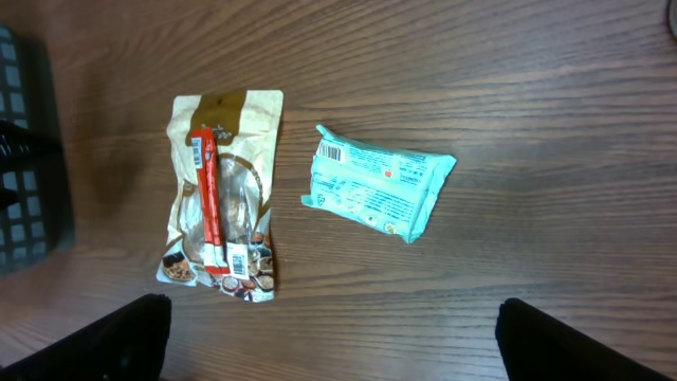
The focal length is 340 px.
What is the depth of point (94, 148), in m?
0.49
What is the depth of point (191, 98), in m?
0.40
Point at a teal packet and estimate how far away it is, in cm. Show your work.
Position in the image: (377, 184)
Opposite edges: (311, 171), (436, 200)
Apparent size = √((436 − 311)² + (200 − 171)²) = 128 px
True size ≈ 11.6 cm
Depth = focal length × true size / apparent size = 340 × 11.6 / 128 = 30.8 cm
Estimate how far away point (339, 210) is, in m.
0.32
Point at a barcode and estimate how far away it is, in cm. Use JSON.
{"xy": [196, 141], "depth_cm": 36.2}
